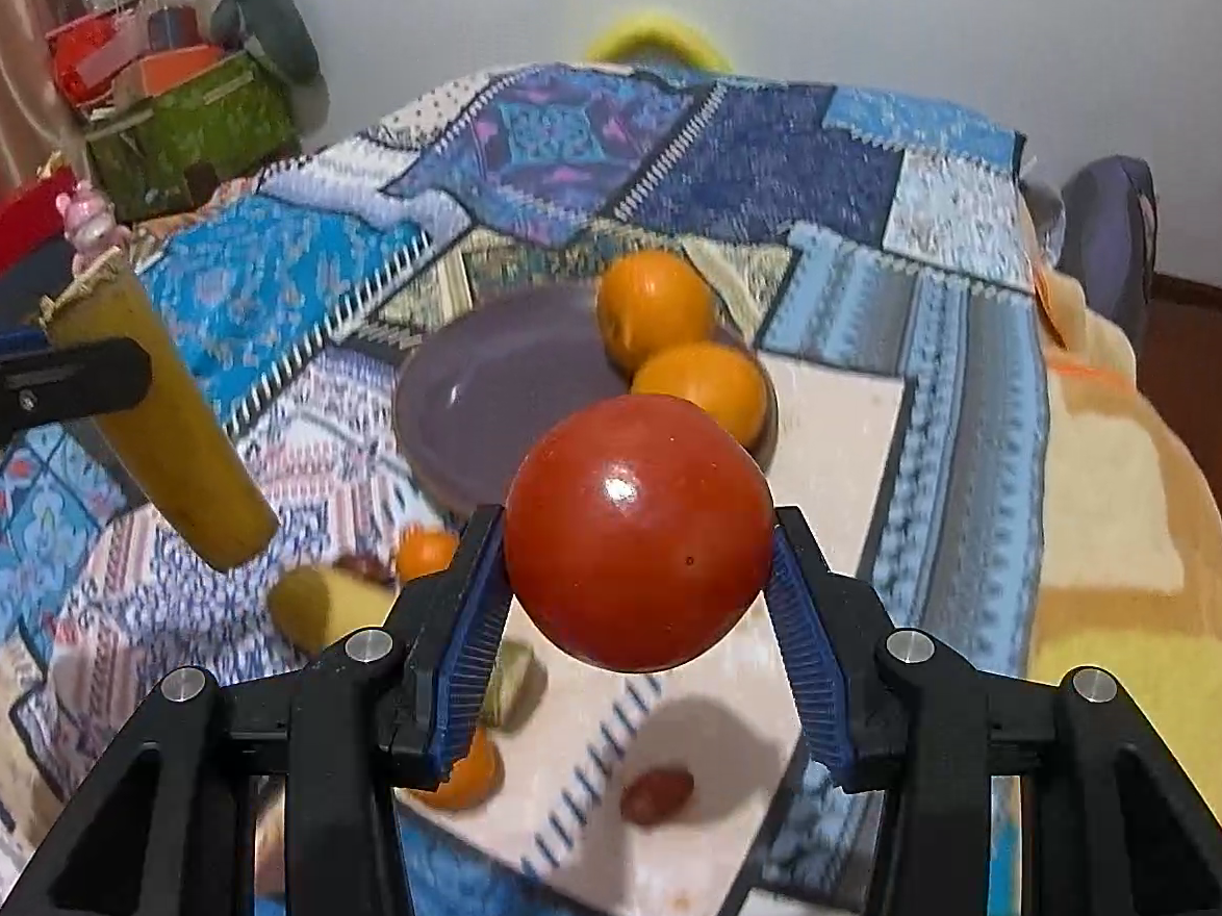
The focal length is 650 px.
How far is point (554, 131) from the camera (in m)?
0.561
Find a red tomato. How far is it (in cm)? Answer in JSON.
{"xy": [639, 530], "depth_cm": 9.5}
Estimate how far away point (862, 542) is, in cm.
26.6
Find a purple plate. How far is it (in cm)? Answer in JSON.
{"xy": [486, 398], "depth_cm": 33.3}
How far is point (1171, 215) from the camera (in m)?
1.162
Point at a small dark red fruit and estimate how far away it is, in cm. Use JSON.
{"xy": [658, 793], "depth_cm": 18.2}
